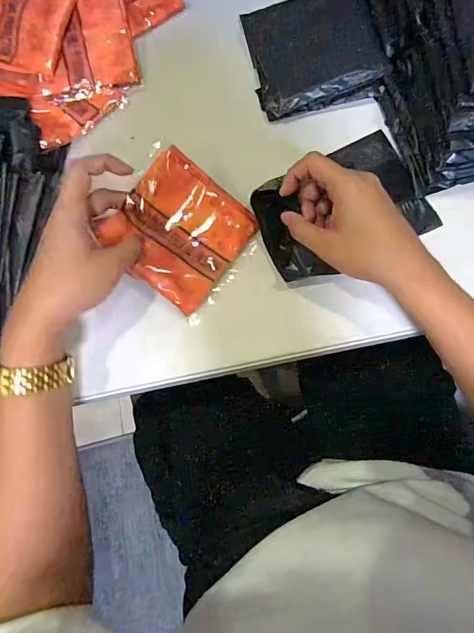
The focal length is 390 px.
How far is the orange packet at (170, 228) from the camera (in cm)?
39.5
